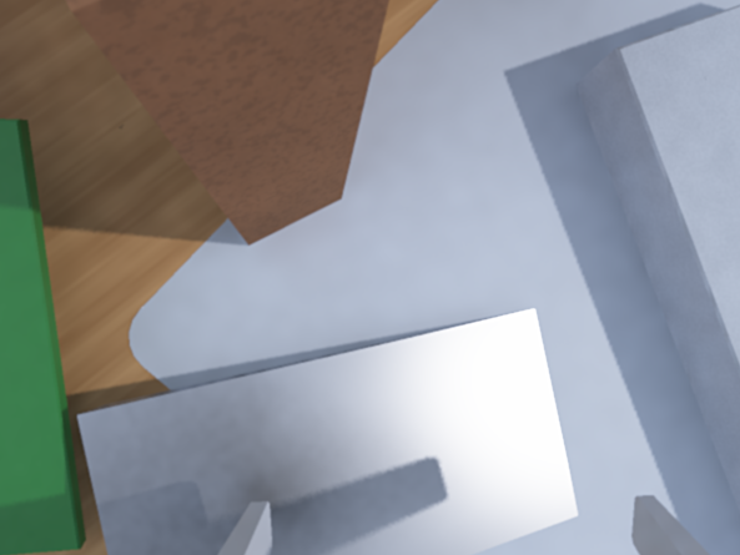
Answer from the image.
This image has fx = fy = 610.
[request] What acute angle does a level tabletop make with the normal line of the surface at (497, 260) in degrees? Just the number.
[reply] 90
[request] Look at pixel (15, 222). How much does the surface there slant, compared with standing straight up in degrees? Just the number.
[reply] 73
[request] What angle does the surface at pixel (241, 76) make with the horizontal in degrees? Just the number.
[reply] 90
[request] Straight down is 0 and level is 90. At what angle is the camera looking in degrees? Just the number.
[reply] 7
